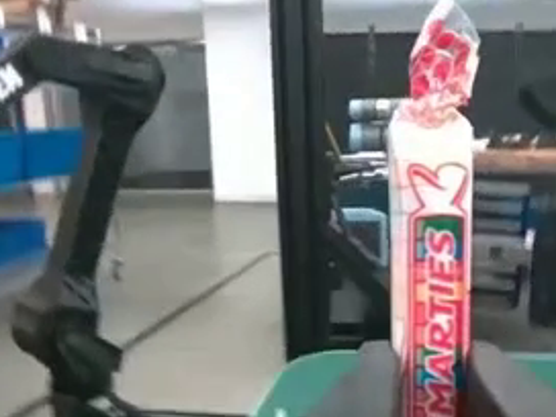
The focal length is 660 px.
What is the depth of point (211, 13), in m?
5.061
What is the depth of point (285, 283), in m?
0.571
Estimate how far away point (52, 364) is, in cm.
62.7
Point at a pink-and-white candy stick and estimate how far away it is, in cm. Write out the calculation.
Position in the image: (438, 232)
Opposite edges: (390, 305), (470, 307)
Size in the image = sqrt((470 - 390)^2 + (307 - 305)^2) = 80 px
Physical size ≈ 1.2 cm
Depth = focal length * physical size / size in the image = 660 * 1.2 / 80 = 9.9 cm
